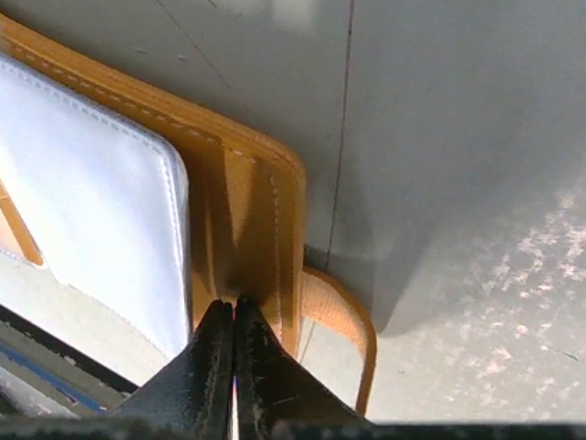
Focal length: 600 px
Estimate the distance between the camera and the spot at x=207, y=17. (in inches) Just the number. 3.4
What's the depth to the spot at x=225, y=64, in inches? Just the number. 3.6
Of the spot at x=396, y=373 and the spot at x=454, y=178, which has the smaller depth? spot at x=454, y=178
Does the spot at x=70, y=393 appear deeper in the image than the spot at x=551, y=284? Yes or no? Yes
Compute the depth of the spot at x=115, y=337 in camera coordinates. (in inches) Just the number. 9.2
From the spot at x=396, y=373, how far is the spot at x=551, y=284, in inches? Just the number. 2.1
